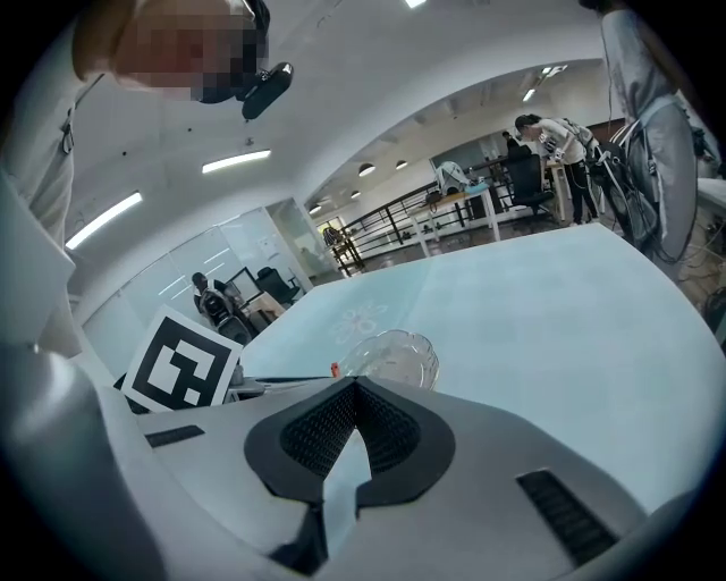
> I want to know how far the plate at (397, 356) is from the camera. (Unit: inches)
~10 inches.
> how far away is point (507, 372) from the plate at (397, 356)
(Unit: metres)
~0.15 metres.
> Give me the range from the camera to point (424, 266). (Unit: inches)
~20 inches.
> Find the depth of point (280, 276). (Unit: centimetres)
~336 centimetres.
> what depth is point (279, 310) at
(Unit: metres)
~2.55 metres.
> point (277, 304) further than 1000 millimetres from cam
Yes.
